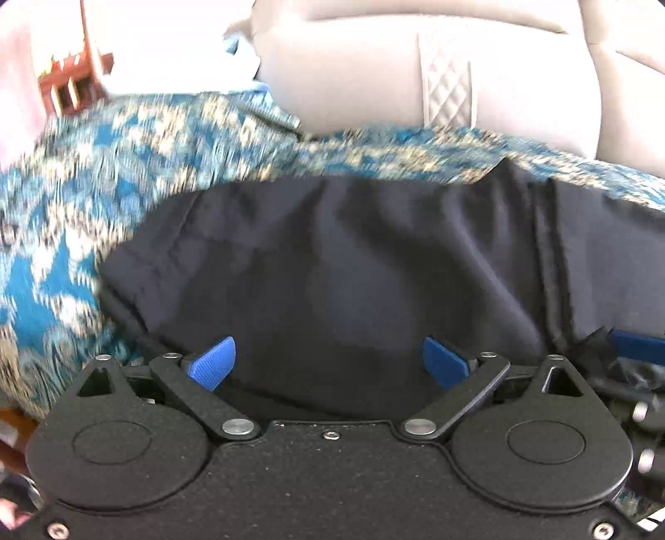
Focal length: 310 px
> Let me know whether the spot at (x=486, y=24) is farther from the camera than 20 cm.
yes
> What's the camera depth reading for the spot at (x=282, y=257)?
23.2 cm
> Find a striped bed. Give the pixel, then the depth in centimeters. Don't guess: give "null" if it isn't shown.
null
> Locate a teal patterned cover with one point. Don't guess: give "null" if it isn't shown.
(x=125, y=166)
